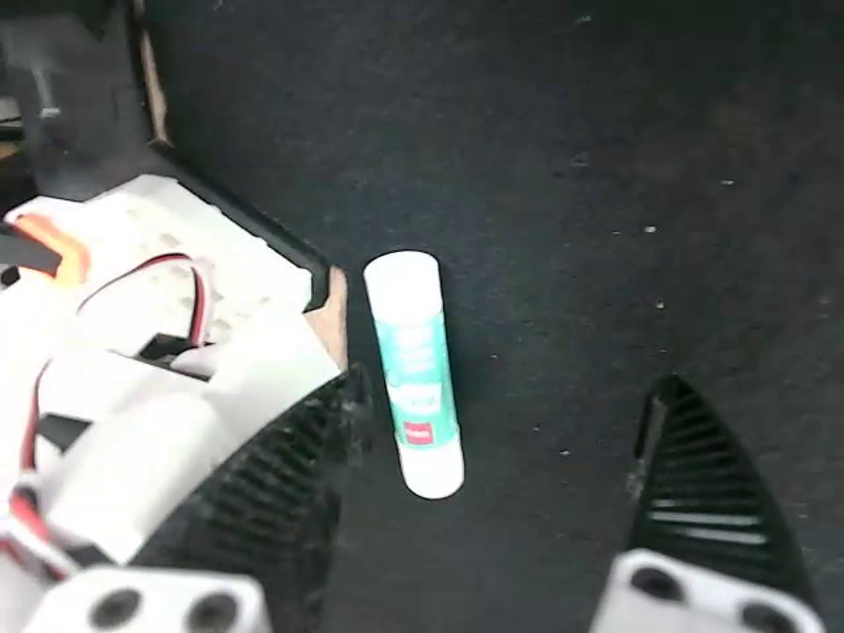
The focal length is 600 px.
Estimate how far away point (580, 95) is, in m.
0.146
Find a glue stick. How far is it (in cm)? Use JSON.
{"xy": [412, 373], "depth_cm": 17.6}
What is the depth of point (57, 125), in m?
0.161
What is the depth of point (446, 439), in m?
0.192
